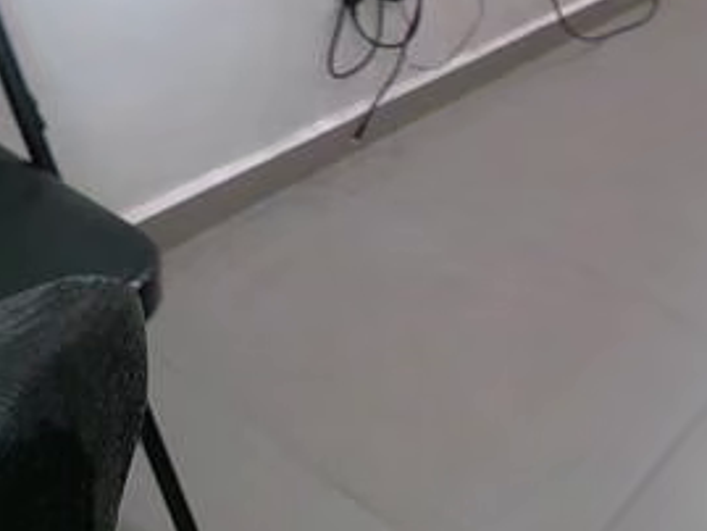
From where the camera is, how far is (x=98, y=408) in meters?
0.088

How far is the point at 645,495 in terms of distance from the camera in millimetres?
1118

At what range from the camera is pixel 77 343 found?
86mm

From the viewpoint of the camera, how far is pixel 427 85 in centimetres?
170.0

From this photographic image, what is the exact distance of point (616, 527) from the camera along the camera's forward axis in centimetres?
108.5

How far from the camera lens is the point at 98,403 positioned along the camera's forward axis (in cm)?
8.8

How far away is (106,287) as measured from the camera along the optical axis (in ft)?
0.319
